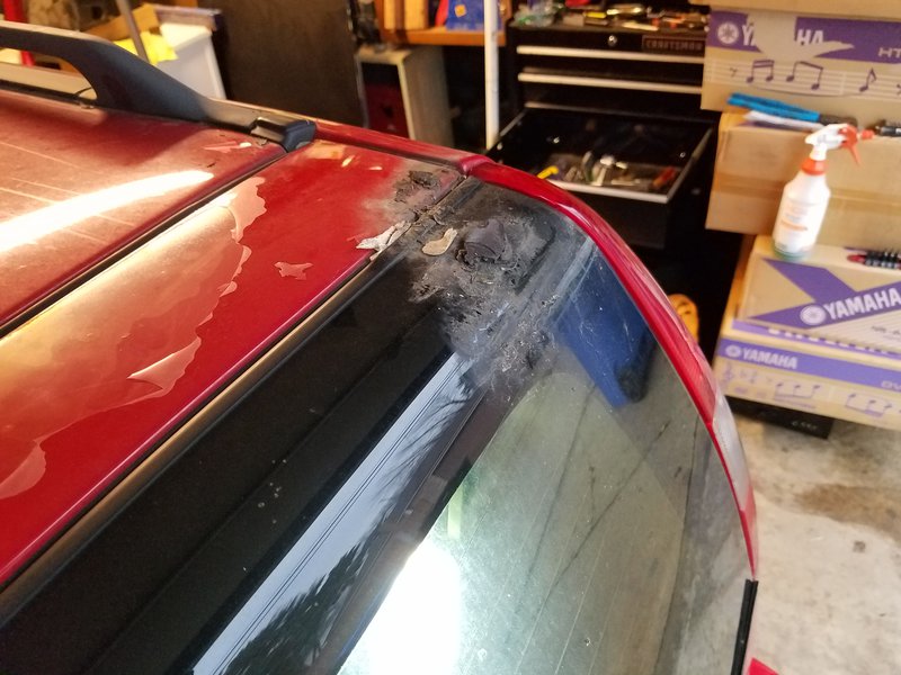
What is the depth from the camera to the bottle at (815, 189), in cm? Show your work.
Edges: (846, 122), (777, 253)
Physical size parallel to the image plane ≈ 31.0 cm
Size in the image = √((846 - 777)² + (253 - 122)²) = 148 px
Focal length ≈ 680 px
Depth = focal length · physical size / size in the image = 680 · 31.0 / 148 = 142.4 cm
